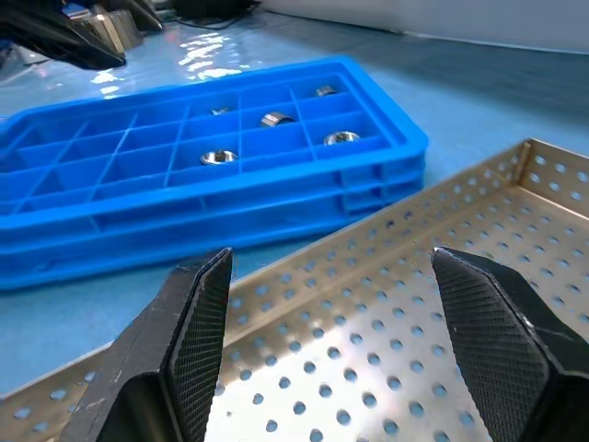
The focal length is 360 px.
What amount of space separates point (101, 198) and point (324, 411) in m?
0.216

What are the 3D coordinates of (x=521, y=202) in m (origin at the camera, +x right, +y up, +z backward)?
(0.166, 0.015, -0.259)

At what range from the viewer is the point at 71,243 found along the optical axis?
219 millimetres

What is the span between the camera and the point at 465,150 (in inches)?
12.47

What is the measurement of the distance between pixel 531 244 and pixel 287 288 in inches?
6.26

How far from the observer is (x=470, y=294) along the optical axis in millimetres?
82

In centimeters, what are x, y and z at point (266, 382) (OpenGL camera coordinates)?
(-1.2, -8.0, -17.9)

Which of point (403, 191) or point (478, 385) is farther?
point (403, 191)

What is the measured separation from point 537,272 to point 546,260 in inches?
0.50

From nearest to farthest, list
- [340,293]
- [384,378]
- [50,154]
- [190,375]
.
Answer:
[190,375] → [384,378] → [340,293] → [50,154]

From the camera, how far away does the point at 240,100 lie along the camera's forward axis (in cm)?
38.2

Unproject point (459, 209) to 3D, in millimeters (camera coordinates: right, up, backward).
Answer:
(119, 9, -254)

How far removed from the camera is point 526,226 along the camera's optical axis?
0.240 meters

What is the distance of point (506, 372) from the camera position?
6.8cm

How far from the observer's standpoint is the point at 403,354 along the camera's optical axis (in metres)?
0.182

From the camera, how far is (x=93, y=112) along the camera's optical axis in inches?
14.93

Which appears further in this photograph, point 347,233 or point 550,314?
point 347,233

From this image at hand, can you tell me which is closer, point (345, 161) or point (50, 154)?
point (345, 161)

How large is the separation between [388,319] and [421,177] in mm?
97

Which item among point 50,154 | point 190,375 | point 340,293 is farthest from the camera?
point 50,154

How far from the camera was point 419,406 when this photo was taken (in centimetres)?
16.4

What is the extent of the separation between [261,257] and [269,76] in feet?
0.737
